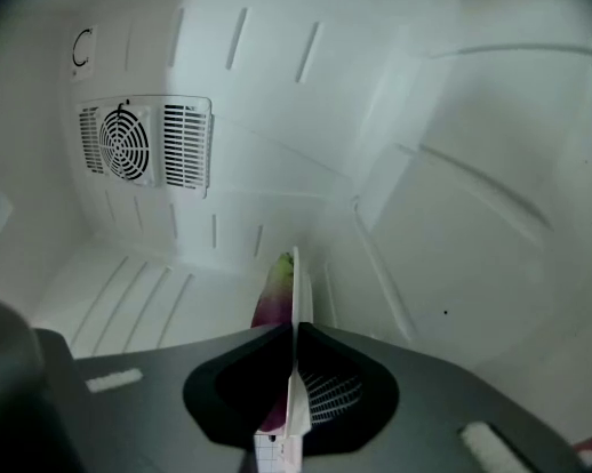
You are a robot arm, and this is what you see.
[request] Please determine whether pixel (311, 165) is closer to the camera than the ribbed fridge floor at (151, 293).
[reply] Yes
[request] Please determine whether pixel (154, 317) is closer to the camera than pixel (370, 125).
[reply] No
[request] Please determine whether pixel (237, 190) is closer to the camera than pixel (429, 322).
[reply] No
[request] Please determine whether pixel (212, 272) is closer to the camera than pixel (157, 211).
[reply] No
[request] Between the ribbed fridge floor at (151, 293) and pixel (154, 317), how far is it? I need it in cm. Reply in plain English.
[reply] Approximately 3.8cm.
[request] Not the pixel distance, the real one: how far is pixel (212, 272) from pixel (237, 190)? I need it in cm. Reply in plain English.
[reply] Straight line: 14.7cm.
